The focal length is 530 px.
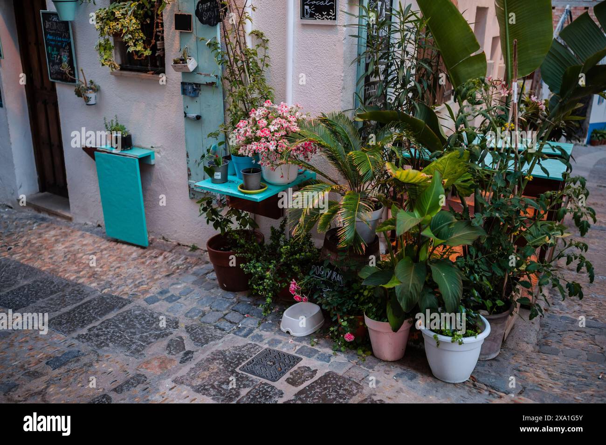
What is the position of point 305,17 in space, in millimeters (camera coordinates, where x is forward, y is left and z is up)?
(4789, -23, 1842)

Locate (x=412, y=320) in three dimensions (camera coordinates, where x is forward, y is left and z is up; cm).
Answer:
(414, -85, -77)

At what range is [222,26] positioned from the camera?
526 cm

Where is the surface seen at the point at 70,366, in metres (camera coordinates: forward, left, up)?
(4.26, 1.87, -1.15)

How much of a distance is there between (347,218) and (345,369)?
1180 millimetres

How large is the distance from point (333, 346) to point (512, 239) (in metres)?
1.70

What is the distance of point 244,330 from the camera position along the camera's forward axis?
15.5ft

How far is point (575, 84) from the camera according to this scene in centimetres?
396

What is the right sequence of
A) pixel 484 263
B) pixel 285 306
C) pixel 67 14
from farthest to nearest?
pixel 67 14, pixel 285 306, pixel 484 263

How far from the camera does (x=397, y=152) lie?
13.8ft

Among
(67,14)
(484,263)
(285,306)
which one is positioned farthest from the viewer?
(67,14)

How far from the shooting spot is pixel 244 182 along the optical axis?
15.9ft

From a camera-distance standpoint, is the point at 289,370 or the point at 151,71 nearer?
the point at 289,370

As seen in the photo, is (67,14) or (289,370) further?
(67,14)

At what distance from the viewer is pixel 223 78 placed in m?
5.41

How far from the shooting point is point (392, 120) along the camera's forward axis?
169 inches

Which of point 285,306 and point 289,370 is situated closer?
point 289,370

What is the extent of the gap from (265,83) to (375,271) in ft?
7.41

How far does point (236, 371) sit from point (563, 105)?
3.25 m

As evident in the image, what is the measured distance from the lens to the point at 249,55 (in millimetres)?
5094

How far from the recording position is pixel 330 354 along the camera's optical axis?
14.2ft

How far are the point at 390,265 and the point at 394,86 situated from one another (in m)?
1.59
